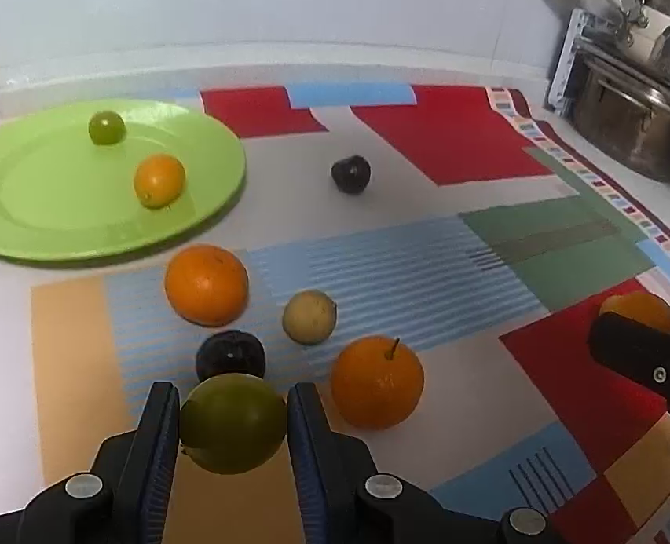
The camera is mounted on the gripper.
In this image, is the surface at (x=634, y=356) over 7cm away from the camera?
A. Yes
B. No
A

